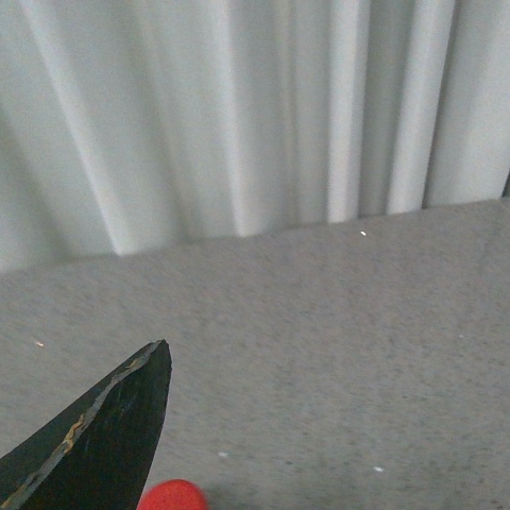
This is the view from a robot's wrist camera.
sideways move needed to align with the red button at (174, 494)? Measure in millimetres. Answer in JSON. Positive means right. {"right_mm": -74}
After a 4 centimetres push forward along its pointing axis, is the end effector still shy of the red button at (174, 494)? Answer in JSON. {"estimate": true}
